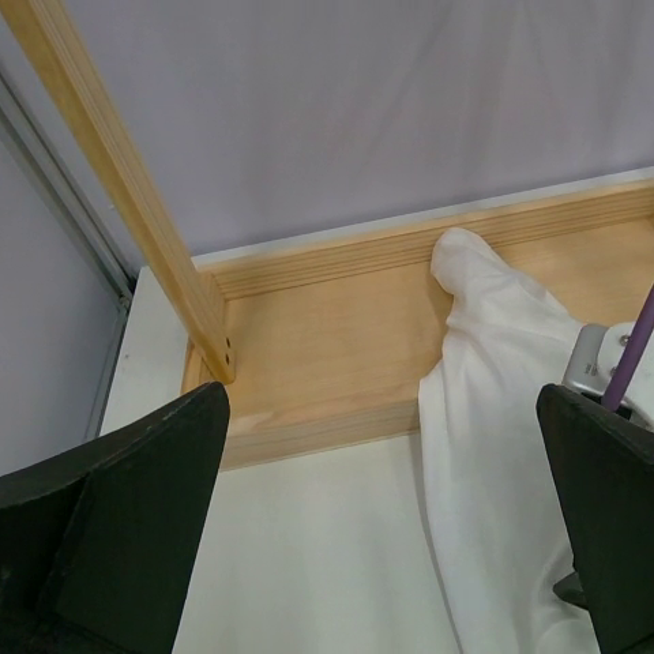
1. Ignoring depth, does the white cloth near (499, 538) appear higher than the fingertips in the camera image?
No.
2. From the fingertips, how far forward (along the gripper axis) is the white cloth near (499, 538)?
5.1 cm from the fingertips.
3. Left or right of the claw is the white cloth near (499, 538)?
Right, I think.
